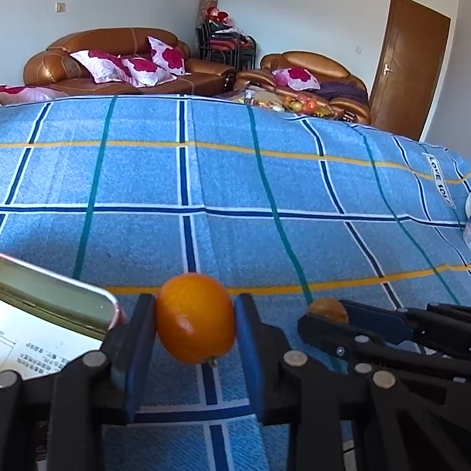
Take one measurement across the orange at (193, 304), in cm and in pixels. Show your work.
True size: about 3.8 cm
Edge pixels: (191, 272), (197, 364)
Apparent size = sqrt((197 - 191)^2 + (364 - 272)^2) = 92 px
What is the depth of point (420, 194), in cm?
30.8
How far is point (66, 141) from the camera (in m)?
0.268
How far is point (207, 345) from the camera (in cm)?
10.8
